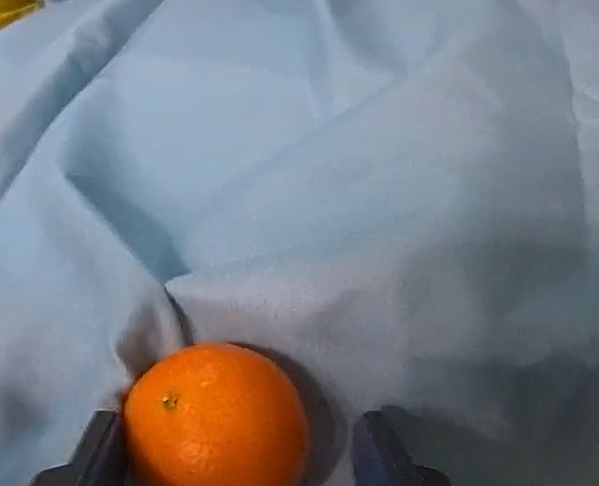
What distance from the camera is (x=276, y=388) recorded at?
0.109 m

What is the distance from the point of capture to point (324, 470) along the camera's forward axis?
0.406 ft

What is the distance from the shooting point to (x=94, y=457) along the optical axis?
91mm

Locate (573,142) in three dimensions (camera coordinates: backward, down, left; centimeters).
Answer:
(-15.5, -3.4, -9.1)

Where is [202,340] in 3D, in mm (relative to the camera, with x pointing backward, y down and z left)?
(-128, 24, 24)

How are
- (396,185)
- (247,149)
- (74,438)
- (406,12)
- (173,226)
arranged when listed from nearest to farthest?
(74,438)
(396,185)
(173,226)
(247,149)
(406,12)

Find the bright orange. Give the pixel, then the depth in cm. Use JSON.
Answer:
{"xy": [215, 434], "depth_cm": 9.9}

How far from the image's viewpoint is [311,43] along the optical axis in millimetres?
219

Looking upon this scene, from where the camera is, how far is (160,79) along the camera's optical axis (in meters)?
0.234

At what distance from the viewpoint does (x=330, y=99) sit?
7.60 inches

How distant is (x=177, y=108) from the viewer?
0.216 m

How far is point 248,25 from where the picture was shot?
0.245 meters

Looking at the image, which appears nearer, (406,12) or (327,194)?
(327,194)

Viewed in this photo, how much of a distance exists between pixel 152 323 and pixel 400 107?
9.4 cm

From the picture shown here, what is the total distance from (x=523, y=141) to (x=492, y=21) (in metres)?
0.071

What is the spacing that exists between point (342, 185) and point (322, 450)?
0.230 feet

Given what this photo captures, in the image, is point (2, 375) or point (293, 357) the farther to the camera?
point (2, 375)

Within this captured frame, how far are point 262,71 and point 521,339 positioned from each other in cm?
16.1
